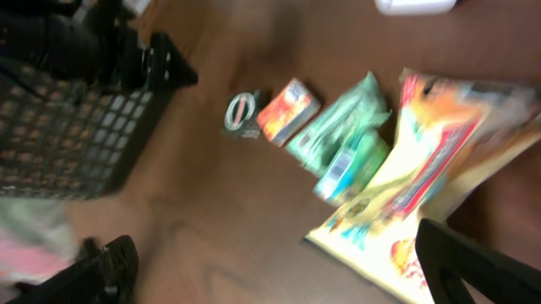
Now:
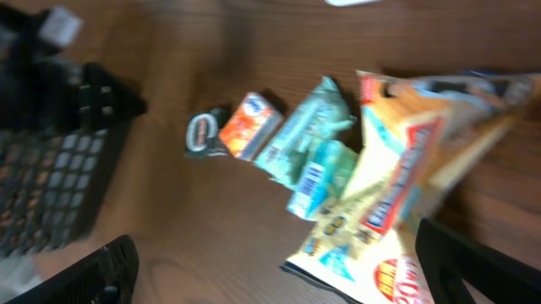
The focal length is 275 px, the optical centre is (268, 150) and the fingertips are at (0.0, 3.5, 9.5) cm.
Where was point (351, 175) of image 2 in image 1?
[378, 167]
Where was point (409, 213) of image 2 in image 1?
[429, 205]
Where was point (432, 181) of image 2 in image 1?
[457, 180]
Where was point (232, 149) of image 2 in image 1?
[265, 133]
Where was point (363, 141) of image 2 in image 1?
[396, 135]
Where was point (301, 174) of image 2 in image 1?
[330, 162]
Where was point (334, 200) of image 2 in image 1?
[359, 188]
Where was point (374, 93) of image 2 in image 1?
[415, 90]
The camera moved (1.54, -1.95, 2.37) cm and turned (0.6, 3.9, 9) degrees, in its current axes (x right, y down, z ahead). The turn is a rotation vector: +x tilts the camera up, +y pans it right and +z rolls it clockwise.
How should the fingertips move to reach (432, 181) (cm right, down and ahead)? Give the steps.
In image 1: (457, 180)
Lens distortion: small
With the camera's turn undone = (457, 180) rotated by (-0.6, -3.9, -9) degrees = (433, 154)
Shift in y = 154 - 181 = -27 px
Pixels from centre = 154 - 150 = 4 px
Depth = (focal length * move down - pixels from centre * move ahead) / shift = (275 * (-1.95) - 4 * 2.37) / (-27) = (-536.25 - 9.48) / (-27) = -545.73 / (-27) = 20.2 cm
Right of the camera: about 12.2 cm
Down from the camera: about 2.3 cm
Offset = (right, down, depth) - fingertips = (12.2, 2.3, 20.2) - (0.0, 3.5, 9.5) = (12.2, -1.2, 10.7) cm
Between the fingers? no
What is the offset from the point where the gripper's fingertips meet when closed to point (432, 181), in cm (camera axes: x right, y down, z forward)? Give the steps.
In image 1: (457, 180)
Lens distortion: small
With the camera's turn undone = (457, 180) rotated by (-0.6, -3.9, -9) degrees = (433, 154)
Shift in y = 154 - 181 = -27 px
Pixels from centre = 154 - 150 = 4 px
Depth = (focal length * move down - pixels from centre * move ahead) / shift = (275 * (-1.95) - 4 * 2.37) / (-27) = (-536.25 - 9.48) / (-27) = -545.73 / (-27) = 20.2 cm
Right of the camera: about 12.2 cm
Down from the camera: about 2.2 cm
Offset = (right, down, depth) - fingertips = (12.2, 2.2, 20.2) - (0.0, 3.5, 9.5) = (12.2, -1.3, 10.7) cm
Between the fingers? no
